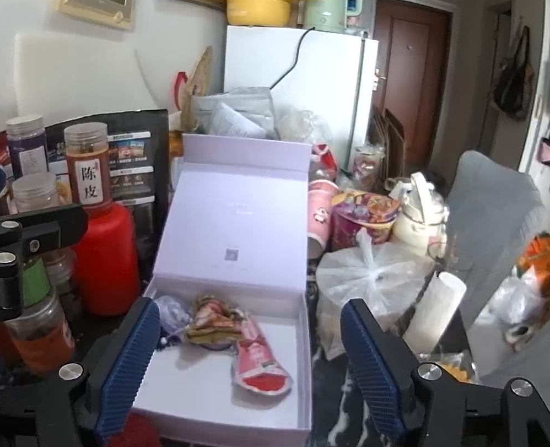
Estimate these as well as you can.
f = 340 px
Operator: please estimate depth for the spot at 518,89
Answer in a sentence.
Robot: In camera coordinates, the spot at 518,89 has a depth of 162.6 centimetres.
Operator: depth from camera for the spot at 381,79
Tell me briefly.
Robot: The depth at the spot at 381,79 is 356.8 centimetres.
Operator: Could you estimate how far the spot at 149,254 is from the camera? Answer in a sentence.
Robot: The camera sees the spot at 149,254 at a depth of 55.5 centimetres.
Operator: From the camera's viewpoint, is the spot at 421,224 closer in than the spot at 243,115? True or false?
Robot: true
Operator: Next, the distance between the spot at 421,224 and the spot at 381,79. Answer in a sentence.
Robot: In the real scene, the spot at 421,224 and the spot at 381,79 are separated by 356.2 centimetres, point to point.
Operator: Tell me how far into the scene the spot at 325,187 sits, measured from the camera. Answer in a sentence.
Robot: Measured from the camera, the spot at 325,187 is 72.4 centimetres away.
